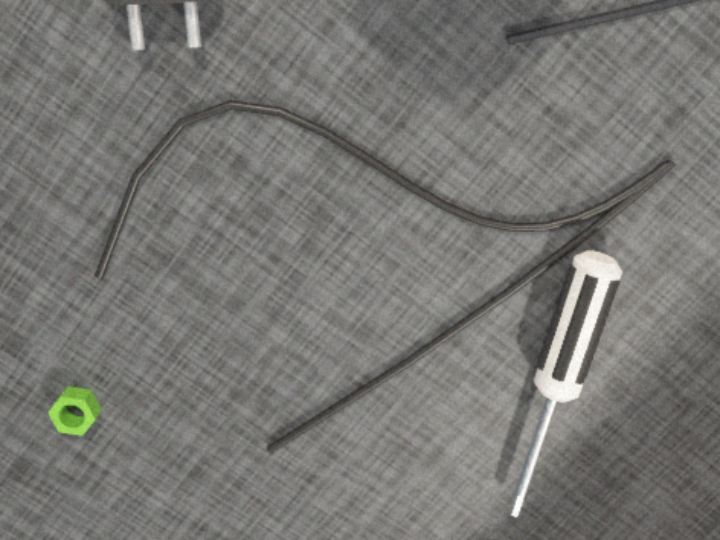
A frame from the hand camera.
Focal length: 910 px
**Question:** Are the camera and the nut @ column 73, row 421 less than 20 centimetres apart?
**Answer:** nope

**Question:** The screwdriver @ column 569, row 345 — depth?
**Answer:** 33.2 centimetres

**Question:** The surface at column 527, row 528 and the hex key @ column 656, row 3: which is further from the camera?
**Answer:** the surface at column 527, row 528

**Question:** How much farther into the scene does the surface at column 6, row 427 lie than the surface at column 260, row 116?
**Answer:** 4.9 centimetres

**Question:** Tell me the distance between the camera and the surface at column 124, row 110.
**Answer:** 32.3 centimetres

